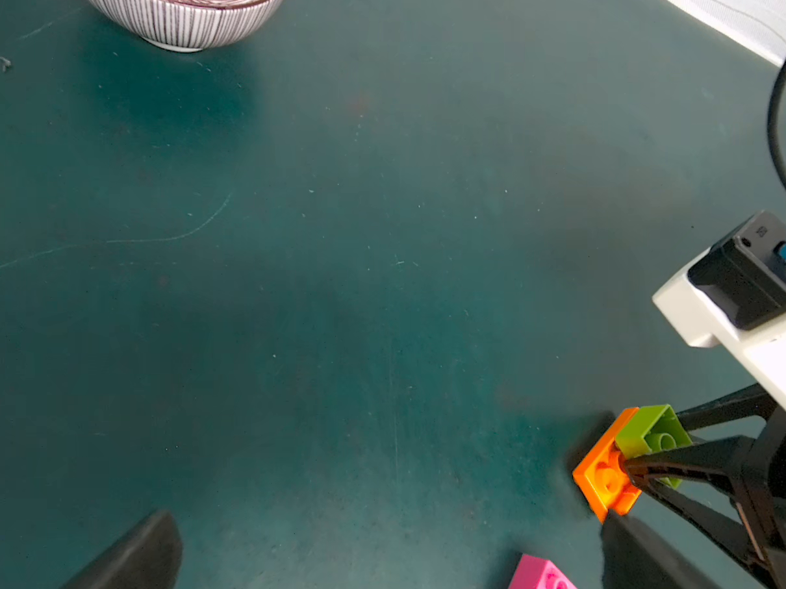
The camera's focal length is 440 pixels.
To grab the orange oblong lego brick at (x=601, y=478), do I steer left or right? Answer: Right.
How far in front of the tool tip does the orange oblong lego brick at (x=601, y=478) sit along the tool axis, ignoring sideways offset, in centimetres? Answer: 11.0 cm.
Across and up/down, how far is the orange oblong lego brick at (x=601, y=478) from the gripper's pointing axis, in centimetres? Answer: 11.5 cm right and 10.5 cm down.
